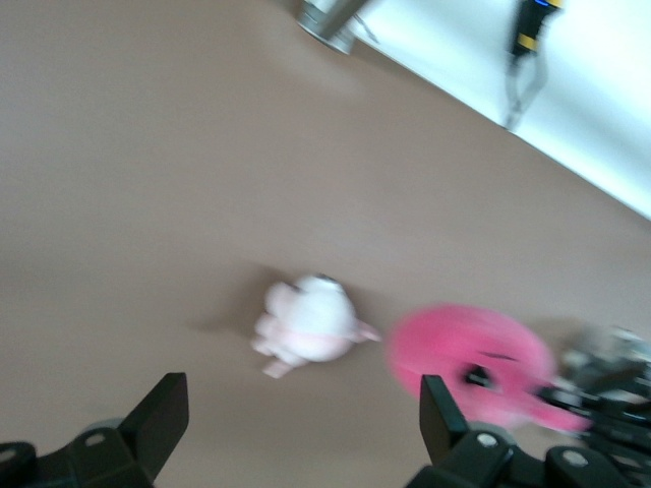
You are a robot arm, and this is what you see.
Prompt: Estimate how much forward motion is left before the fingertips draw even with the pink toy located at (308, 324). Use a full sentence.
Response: Moving straight along its axis, the tool tip reaches the level of the pink toy located at (308, 324) after 16.2 in.

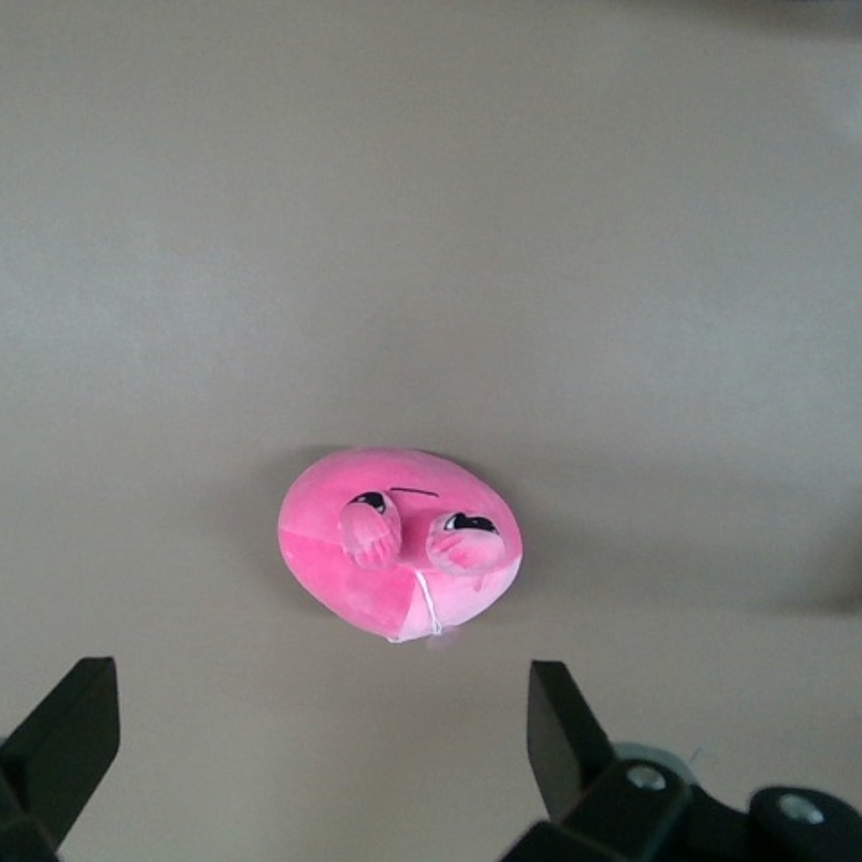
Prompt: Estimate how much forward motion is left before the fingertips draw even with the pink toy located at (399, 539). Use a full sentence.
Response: Moving straight along its axis, the tool tip reaches the level of the pink toy located at (399, 539) after 11.4 in.

